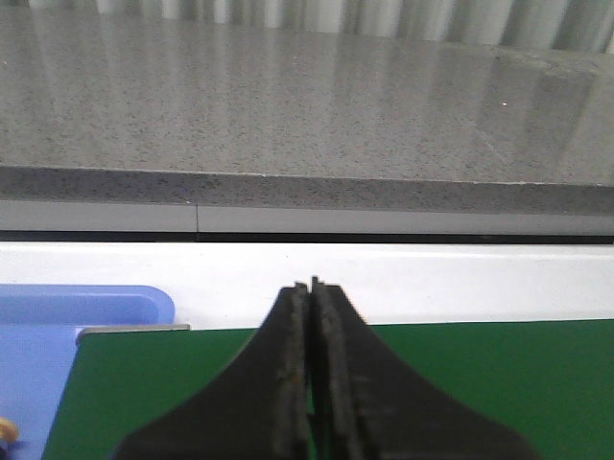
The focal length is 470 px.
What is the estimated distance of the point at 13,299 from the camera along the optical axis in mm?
417

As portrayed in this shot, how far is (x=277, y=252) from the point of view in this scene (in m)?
0.548

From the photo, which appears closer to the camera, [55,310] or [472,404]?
[472,404]

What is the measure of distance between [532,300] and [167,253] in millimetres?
406

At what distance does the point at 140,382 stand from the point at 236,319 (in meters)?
0.149

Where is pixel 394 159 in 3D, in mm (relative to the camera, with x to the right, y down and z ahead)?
(104, -59, 563)

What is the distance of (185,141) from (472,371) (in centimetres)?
38.6

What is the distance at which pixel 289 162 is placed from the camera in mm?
532

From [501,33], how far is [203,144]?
77.4 cm

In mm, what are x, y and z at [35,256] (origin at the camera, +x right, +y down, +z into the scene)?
(-289, 51, 505)

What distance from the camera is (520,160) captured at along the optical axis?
59.2 centimetres

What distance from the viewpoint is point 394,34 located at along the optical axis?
1.009 m

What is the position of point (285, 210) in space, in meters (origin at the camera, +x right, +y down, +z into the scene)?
(-0.026, 0.002, 0.545)

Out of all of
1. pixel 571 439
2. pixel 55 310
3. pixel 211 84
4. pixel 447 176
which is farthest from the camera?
pixel 211 84

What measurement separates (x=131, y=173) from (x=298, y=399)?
459 millimetres

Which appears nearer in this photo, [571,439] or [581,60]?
[571,439]

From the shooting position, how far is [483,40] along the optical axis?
1.026 metres

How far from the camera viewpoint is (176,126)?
1.900 feet

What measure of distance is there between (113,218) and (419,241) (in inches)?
14.32

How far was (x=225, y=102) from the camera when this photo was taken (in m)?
0.655

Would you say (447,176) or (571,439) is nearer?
(571,439)

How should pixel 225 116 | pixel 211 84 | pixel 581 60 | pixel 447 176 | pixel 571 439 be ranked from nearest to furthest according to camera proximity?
pixel 571 439
pixel 447 176
pixel 225 116
pixel 211 84
pixel 581 60

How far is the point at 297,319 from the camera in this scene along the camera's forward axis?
99 mm
